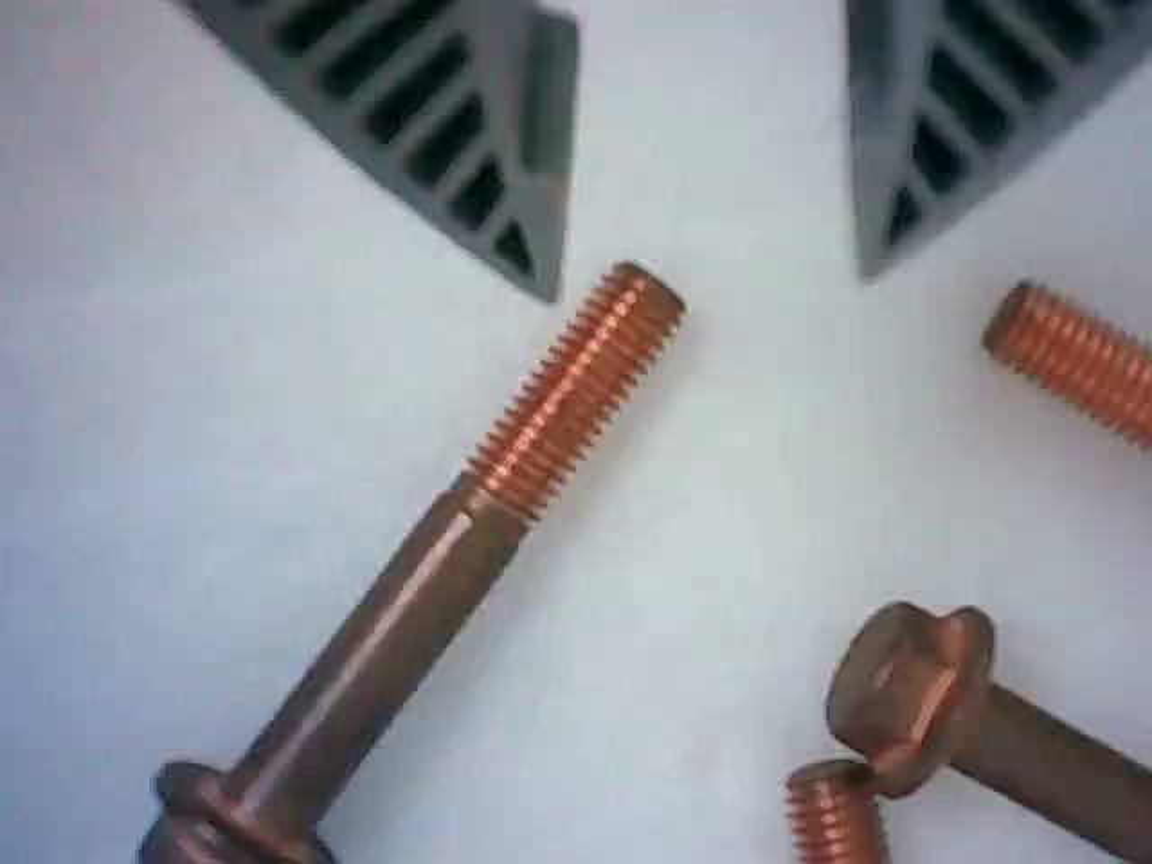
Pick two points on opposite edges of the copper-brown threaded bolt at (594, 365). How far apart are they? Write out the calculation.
True size ≈ 5.6 cm
Edge pixels: (497, 497), (658, 280)
Size in the image = √((658 - 497)² + (497 - 280)²) = 270 px
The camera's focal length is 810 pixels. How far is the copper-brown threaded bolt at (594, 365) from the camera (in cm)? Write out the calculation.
Depth = focal length × true size / size in the image = 810 × 5.6 / 270 = 16.8 cm
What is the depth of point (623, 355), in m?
0.17
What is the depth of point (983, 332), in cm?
18.7
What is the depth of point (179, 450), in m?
0.21
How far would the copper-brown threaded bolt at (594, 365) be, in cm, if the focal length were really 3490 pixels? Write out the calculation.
Depth = focal length × true size / size in the image = 3490 × 5.6 / 270 = 72.4 cm
